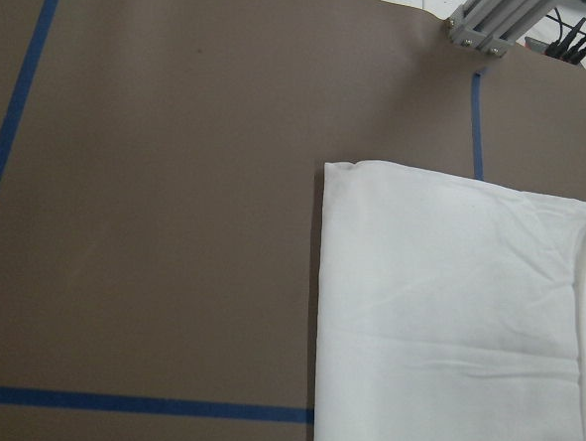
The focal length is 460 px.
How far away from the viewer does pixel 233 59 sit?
1.313ft

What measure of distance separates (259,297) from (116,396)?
0.376ft

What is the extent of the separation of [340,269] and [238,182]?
4.22 inches

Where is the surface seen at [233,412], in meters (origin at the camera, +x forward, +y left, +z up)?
(0.316, 0.041, -0.131)

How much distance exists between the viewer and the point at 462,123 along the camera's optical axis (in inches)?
18.01

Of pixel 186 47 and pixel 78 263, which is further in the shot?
pixel 186 47

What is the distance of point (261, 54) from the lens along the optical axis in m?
0.41

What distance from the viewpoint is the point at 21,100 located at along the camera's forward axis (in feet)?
1.10

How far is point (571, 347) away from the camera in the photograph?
1.356ft

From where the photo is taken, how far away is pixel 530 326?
0.41m

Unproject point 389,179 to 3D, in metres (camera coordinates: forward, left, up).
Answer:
(0.402, -0.084, 0.036)

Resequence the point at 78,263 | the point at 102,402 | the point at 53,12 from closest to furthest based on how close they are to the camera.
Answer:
the point at 102,402 < the point at 78,263 < the point at 53,12

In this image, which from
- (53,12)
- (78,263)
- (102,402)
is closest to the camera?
(102,402)

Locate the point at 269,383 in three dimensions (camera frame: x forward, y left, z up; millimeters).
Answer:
(328, 17, -116)

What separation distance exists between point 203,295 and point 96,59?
0.671 ft

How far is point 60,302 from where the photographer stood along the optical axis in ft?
1.00

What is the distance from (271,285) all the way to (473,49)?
34.2 cm

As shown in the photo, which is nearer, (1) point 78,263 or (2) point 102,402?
(2) point 102,402

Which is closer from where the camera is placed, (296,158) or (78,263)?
(78,263)

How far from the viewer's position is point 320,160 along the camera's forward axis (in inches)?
15.61

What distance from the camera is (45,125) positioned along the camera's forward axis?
33.5 cm

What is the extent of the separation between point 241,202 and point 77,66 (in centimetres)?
16.4

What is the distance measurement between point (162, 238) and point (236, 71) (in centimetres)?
16.2
